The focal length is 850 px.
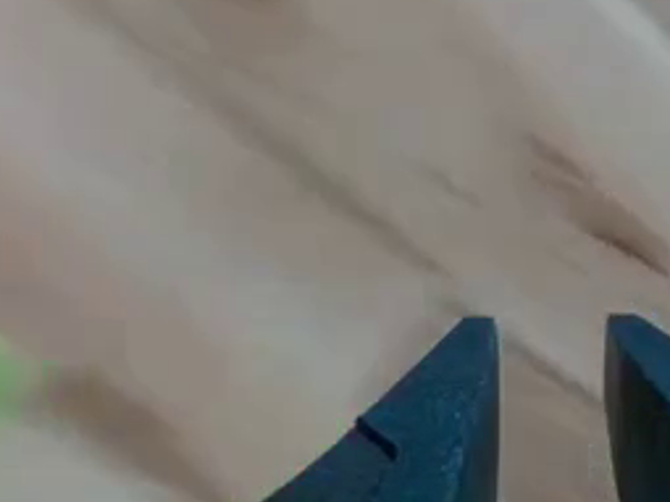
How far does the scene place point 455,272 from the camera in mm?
229

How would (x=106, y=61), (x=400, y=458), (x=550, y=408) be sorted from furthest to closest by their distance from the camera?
(x=550, y=408) > (x=106, y=61) > (x=400, y=458)

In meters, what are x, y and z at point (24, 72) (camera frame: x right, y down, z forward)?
(-0.072, -0.043, 0.214)

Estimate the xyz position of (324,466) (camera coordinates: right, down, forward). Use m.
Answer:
(0.000, 0.017, 0.069)

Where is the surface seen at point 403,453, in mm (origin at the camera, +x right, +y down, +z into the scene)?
(6, 16, 69)

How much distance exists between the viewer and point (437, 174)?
225 millimetres

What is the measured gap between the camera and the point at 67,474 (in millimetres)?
228

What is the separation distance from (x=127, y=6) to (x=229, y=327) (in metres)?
0.083

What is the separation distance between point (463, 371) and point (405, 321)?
144mm

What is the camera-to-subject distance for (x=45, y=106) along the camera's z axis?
21.6 cm

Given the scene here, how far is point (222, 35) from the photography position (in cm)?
21.6

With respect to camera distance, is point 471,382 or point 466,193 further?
point 466,193

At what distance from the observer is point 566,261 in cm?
23.0

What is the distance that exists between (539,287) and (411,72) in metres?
0.069

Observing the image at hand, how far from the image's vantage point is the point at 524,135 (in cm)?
22.5

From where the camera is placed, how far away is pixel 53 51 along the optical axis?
0.702ft

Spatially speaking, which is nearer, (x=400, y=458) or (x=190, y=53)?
(x=400, y=458)

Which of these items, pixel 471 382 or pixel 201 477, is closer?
pixel 471 382

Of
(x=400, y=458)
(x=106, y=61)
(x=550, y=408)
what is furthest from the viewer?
(x=550, y=408)

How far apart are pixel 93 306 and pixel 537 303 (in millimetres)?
115

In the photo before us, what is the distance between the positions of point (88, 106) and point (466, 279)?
0.104 meters

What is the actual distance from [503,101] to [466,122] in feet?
0.038

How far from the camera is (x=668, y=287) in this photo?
23.4 centimetres
